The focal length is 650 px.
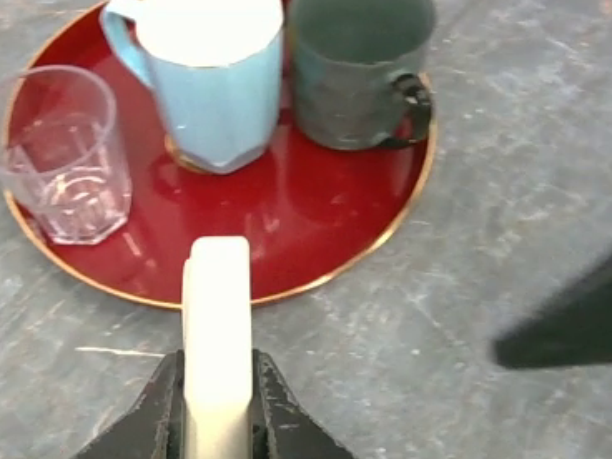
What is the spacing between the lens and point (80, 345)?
389 mm

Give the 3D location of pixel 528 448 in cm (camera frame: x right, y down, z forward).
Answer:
(12.3, 12.2, 36.7)

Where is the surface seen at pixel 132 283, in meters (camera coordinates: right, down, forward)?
(-0.112, 0.034, 0.408)

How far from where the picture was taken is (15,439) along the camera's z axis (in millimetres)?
355

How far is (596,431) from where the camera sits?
37.5cm

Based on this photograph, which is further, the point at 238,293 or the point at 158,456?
the point at 238,293

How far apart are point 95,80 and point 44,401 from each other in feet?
0.64

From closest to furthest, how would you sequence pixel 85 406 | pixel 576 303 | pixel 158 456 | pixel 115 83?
pixel 158 456
pixel 576 303
pixel 85 406
pixel 115 83

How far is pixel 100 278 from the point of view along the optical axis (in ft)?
1.34

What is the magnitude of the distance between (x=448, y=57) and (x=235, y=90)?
0.717ft

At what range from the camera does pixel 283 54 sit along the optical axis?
1.443ft

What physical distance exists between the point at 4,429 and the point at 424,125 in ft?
1.01

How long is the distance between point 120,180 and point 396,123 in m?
0.19

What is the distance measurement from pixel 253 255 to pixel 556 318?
267mm

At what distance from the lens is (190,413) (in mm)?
106

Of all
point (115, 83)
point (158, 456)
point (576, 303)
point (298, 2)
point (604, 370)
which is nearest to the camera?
point (158, 456)

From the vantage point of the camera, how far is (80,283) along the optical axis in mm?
412

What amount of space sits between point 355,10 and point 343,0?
0.035 feet

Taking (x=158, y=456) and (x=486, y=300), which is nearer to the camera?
(x=158, y=456)

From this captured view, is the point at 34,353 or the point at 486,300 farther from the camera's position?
the point at 486,300

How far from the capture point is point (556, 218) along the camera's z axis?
45.0 centimetres

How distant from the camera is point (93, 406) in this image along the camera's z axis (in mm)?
368

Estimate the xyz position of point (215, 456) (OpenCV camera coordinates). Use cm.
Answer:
(-1.5, 3.7, 10.2)
